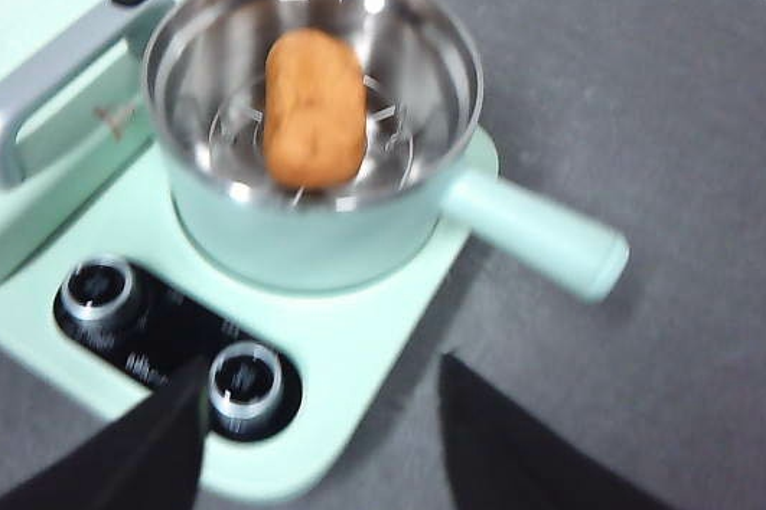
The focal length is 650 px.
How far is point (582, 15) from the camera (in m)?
0.543
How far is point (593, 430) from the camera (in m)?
0.359
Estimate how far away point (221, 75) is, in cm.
34.1
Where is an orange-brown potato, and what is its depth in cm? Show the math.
Location: (315, 139)
Endpoints: (266, 109), (365, 109)
Apparent span = 365 − 266 = 99 px
Real span ≈ 4.6 cm
Distance = focal length × real span / apparent span = 650 × 4.6 / 99 = 30.2 cm
